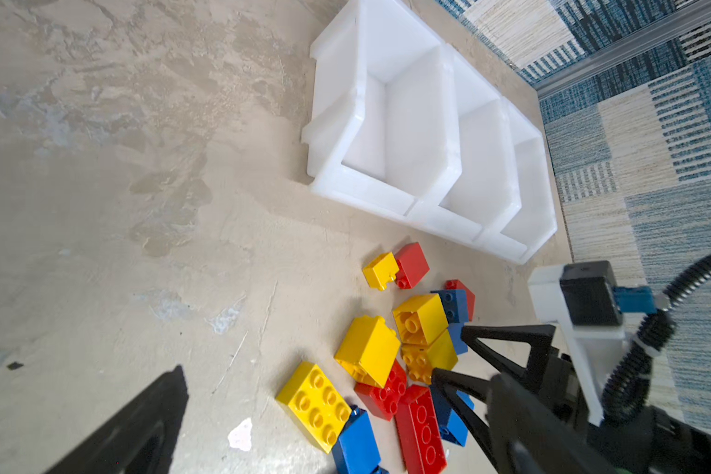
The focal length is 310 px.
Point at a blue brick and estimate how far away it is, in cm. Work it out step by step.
Pixel: (357, 457)
Edges: (332, 453), (375, 440)
Apparent span = sqrt((375 - 332)**2 + (453 - 440)**2) = 45 px
Physical span ~ 3.6 cm
Depth = focal length * physical span / apparent span = 310 * 3.6 / 45 = 24.8 cm
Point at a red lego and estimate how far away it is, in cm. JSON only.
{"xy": [416, 417], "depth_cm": 27.3}
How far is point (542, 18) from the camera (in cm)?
62.4
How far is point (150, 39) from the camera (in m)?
0.223
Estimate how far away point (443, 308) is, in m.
0.312
